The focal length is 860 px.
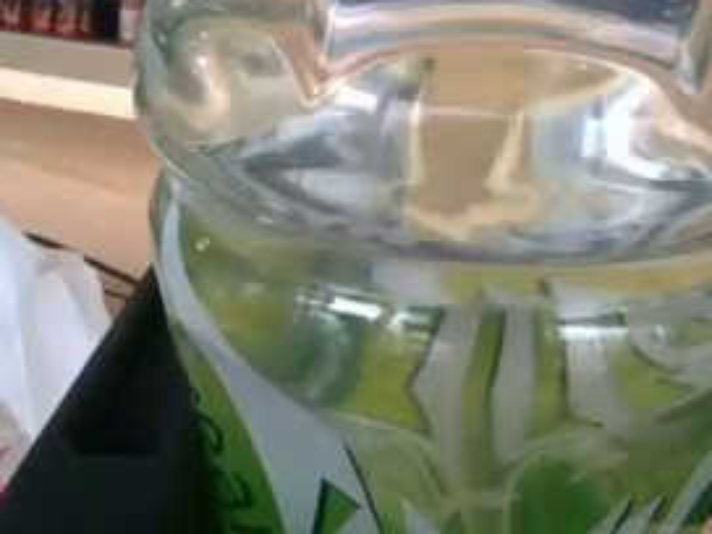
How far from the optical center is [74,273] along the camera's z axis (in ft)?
1.465

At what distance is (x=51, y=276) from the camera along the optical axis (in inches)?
16.87

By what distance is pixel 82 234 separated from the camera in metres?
0.674

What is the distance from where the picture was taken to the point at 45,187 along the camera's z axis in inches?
26.41

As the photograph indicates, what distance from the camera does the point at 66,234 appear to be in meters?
0.677

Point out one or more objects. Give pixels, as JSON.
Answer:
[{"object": "bottle", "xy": [490, 257]}]
